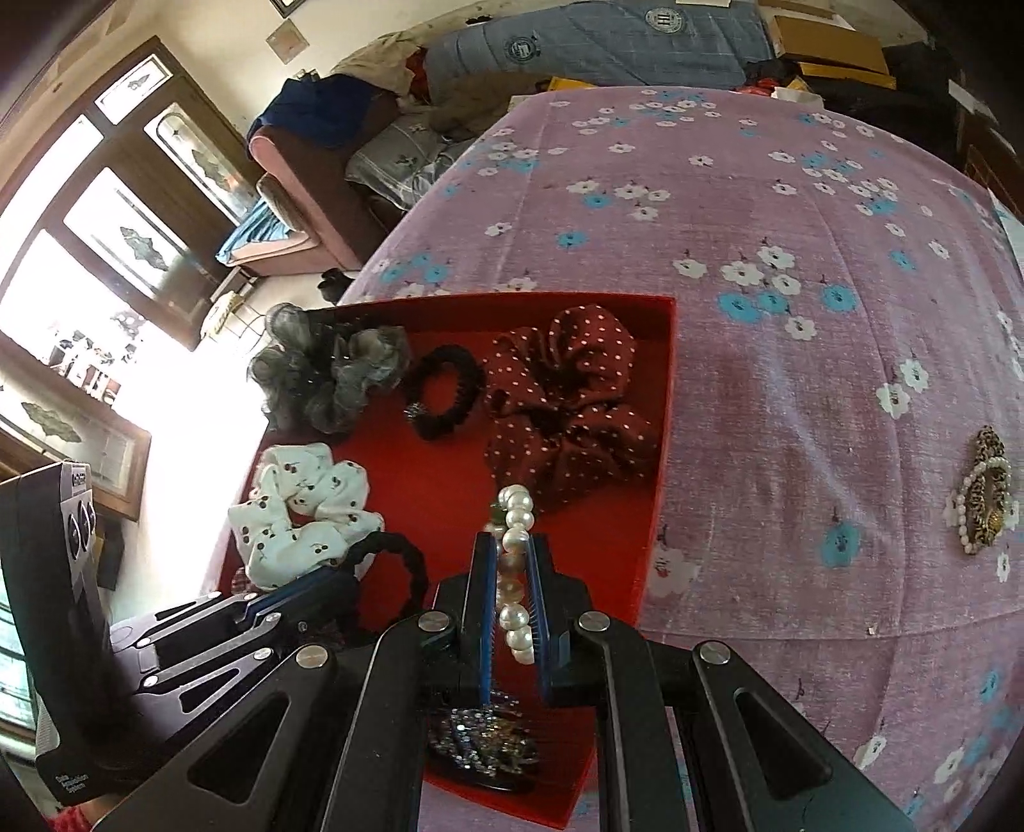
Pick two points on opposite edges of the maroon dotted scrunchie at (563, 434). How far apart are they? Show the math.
Real size ≈ 7.7 cm
Edge pixels: (545, 333), (582, 495)
Size in the image = √((582 − 545)² + (495 − 333)²) = 166 px
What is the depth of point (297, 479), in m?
0.19
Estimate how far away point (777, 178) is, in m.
0.22
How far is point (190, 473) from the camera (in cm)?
170.1
